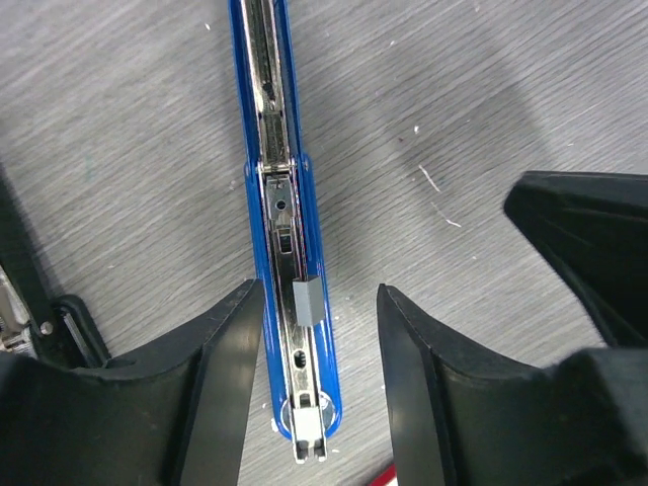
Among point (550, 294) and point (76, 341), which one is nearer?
point (76, 341)

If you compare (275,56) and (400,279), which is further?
(400,279)

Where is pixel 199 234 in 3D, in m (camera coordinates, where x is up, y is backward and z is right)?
(0.005, -0.196, -0.061)

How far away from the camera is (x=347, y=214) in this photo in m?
0.200

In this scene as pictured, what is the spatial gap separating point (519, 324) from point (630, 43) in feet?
0.499

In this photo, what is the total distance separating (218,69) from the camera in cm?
18.3

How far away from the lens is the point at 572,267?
8.8cm

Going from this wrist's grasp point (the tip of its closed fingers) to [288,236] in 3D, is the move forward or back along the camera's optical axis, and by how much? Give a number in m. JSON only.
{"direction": "forward", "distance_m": 0.023}

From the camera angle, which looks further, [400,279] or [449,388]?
[400,279]

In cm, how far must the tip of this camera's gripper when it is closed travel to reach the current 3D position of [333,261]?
5.5

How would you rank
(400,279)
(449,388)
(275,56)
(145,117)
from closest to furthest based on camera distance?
(449,388) → (275,56) → (145,117) → (400,279)

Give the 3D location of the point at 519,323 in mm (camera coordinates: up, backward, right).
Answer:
(-44, -218, 108)

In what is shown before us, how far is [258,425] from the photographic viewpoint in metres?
0.218

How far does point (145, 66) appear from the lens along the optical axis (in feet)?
0.591

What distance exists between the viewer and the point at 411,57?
188 millimetres

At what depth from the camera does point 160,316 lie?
202mm

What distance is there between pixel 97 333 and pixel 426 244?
0.174 m

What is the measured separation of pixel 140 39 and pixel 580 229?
0.621ft

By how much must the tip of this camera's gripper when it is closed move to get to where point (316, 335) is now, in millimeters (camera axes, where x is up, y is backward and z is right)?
(-27, -41, -2)

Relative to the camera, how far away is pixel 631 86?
0.199 m

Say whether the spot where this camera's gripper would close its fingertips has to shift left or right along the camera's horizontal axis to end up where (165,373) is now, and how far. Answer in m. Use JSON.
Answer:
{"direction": "left", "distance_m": 0.023}

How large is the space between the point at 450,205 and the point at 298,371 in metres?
0.111

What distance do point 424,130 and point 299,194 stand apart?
7.4 centimetres

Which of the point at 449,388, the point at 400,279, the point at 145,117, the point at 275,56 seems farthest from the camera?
the point at 400,279

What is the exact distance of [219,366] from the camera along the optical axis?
0.287ft

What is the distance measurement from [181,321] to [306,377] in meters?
0.071

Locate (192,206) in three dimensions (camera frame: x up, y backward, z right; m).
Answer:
(0.019, -0.193, -0.064)
